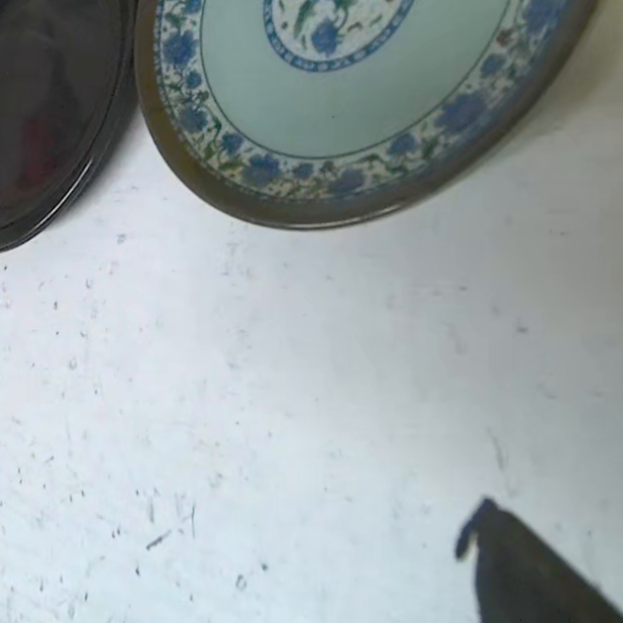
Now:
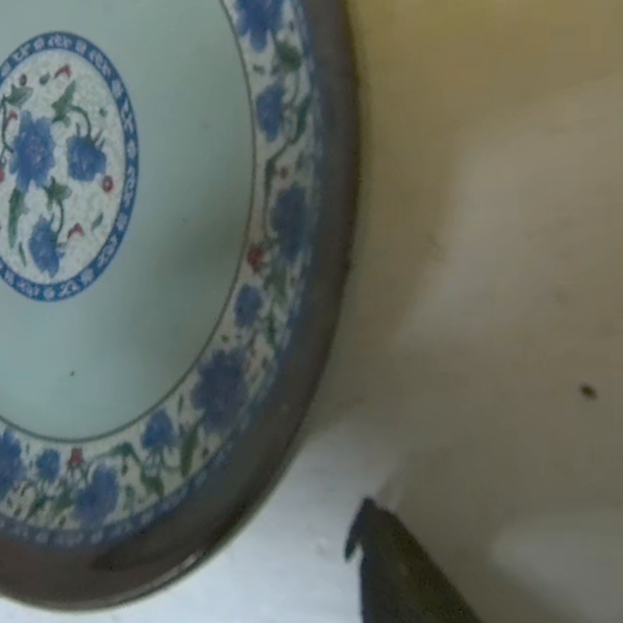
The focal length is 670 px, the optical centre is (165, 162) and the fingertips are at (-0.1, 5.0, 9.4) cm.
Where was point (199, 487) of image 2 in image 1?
[441, 160]
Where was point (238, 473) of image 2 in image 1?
[469, 149]
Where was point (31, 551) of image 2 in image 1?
[293, 207]
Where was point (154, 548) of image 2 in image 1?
[395, 193]
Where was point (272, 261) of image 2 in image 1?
[519, 37]
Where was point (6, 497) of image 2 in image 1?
[268, 186]
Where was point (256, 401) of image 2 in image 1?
[495, 109]
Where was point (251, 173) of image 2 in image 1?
out of view
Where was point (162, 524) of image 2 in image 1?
[405, 182]
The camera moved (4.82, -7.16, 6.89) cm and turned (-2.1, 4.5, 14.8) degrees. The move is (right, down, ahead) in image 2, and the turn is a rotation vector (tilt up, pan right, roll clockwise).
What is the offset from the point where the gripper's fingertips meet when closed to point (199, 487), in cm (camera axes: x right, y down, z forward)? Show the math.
In image 1: (441, 160)
Lens distortion: small
Corrected for the turn = (441, 160) rotated by (2.1, -4.5, -14.8) degrees = (370, 74)
Shift in y = 74 - 487 = -413 px
Pixels from centre = 74 - 162 = -88 px
Depth = (focal length · move down - pixels from centre · move ahead) / shift = (670 · (-7.16) - (-88) · 6.89) / (-413) = (-4797.2 - (-606.32)) / (-413) = -4190.88 / (-413) = 10.1 cm
Right of the camera ≈ 0.5 cm
Down from the camera ≈ 4.6 cm
Offset = (right, down, depth) - fingertips = (0.5, 4.6, 10.1) - (-0.1, 5.0, 9.4) = (0.6, -0.4, 0.7) cm
Between the fingers? maybe
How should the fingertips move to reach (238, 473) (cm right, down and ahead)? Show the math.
In image 1: (469, 149)
Lens distortion: small
Corrected for the turn = (469, 149) rotated by (2.1, -4.5, -14.8) degrees = (393, 57)
Shift in y = 57 - 473 = -416 px
Pixels from centre = 57 - 162 = -105 px
Depth = (focal length · move down - pixels from centre · move ahead) / shift = (670 · (-7.16) - (-105) · 6.89) / (-416) = (-4797.2 - (-723.45)) / (-416) = -4073.75 / (-416) = 9.8 cm
Right of the camera ≈ 1.1 cm
Down from the camera ≈ 4.3 cm
Offset = (right, down, depth) - fingertips = (1.1, 4.3, 9.8) - (-0.1, 5.0, 9.4) = (1.2, -0.7, 0.4) cm
Between the fingers? maybe
